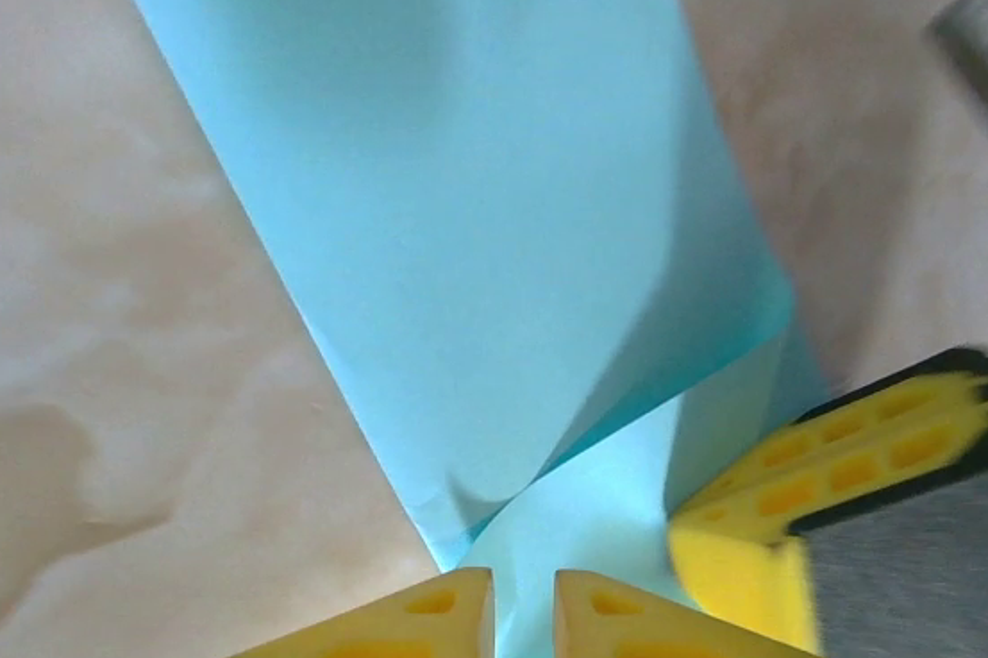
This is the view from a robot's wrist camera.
(1) Tell me how far the end effector's fingertips are from the paper at (452, 108).
Solution: 8.6 centimeters
(2) How far past the fingertips, in the pointing direction, is the brownish stain at (24, 456)?
Solution: 1.5 centimeters
(3) Please state the horizontal and vertical adjustment that aligns the gripper's axis with the brownish stain at (24, 456).
Solution: 7.3 centimeters left; 1.3 centimeters up
